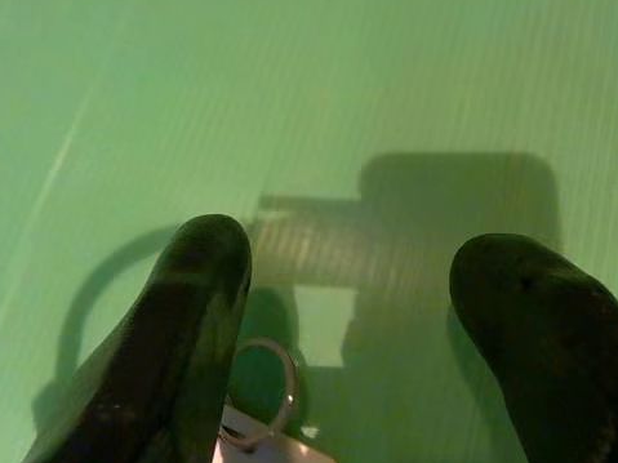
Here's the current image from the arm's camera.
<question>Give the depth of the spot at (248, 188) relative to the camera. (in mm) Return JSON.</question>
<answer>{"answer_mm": 138}</answer>
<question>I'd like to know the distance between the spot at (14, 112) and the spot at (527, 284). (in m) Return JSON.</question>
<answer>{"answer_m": 0.16}</answer>
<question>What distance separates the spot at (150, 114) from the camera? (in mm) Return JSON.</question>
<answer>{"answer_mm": 153}</answer>
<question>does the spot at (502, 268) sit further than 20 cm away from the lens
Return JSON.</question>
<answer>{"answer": false}</answer>
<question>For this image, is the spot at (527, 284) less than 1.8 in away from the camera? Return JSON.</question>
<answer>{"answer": false}</answer>
